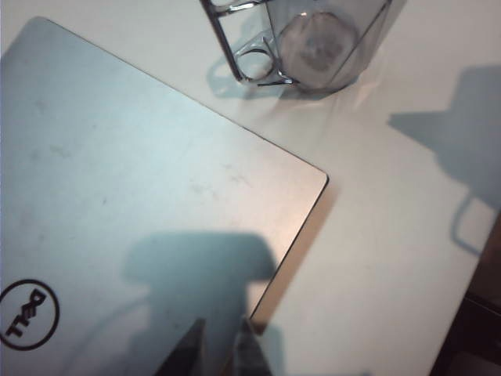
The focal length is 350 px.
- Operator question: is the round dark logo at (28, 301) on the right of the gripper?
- No.
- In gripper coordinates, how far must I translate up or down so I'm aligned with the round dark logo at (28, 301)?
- You'd move 8.0cm down.
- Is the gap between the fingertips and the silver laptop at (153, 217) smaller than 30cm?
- Yes.
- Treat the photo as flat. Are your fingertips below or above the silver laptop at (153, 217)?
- The fingertips appear below the silver laptop at (153, 217) in the photo.
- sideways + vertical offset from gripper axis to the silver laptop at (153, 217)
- Move 5.4cm left and 3.9cm down.
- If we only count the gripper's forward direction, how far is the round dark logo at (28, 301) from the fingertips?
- Still 8.5cm.
